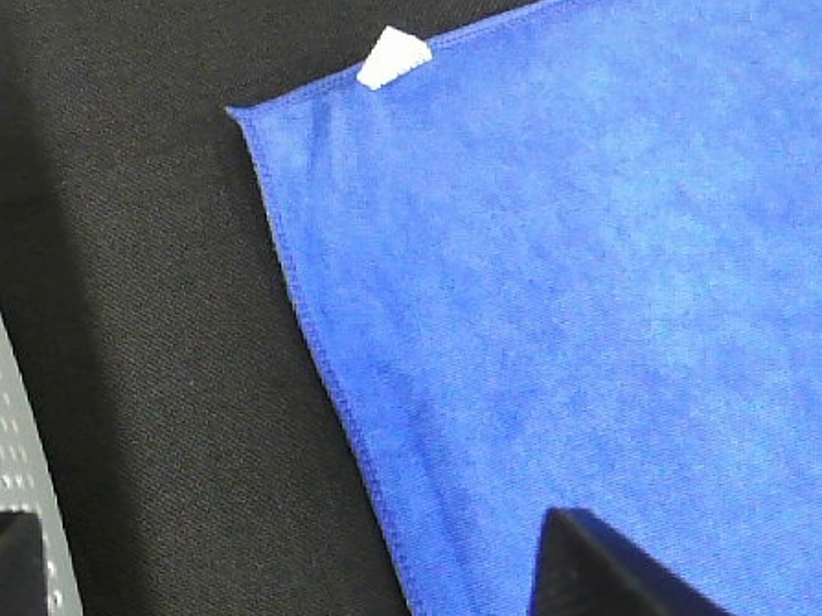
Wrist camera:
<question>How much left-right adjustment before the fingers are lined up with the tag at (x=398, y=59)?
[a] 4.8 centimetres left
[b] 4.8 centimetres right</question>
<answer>b</answer>
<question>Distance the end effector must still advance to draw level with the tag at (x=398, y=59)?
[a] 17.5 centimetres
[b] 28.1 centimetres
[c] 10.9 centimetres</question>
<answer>b</answer>
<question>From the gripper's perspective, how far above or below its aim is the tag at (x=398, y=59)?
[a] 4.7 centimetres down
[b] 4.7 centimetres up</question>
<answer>b</answer>
